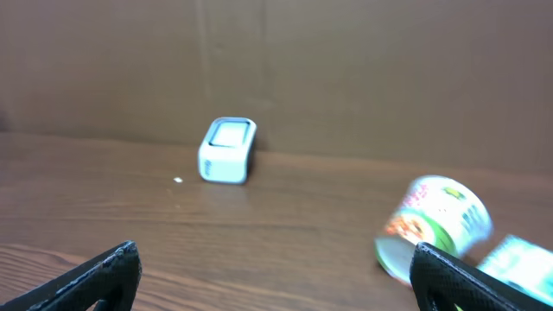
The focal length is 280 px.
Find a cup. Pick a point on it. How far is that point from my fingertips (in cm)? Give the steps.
Where the fingertips would meet: pixel (273, 257), depth ≈ 9.5 cm
Cup: pixel (441, 217), depth ≈ 29.6 cm
Forward = object depth - fingertip depth = 29.6 - 9.5 = 20.1 cm
Right of the fingertips ≈ 17.8 cm
Down from the fingertips ≈ 3.2 cm
Straight-line distance = √(forward² + right² + down²) = √(20.1² + 17.8² + 3.2²) = 27.0 cm
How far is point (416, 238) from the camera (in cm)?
28.1
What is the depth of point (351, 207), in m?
0.446
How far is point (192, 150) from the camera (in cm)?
67.1
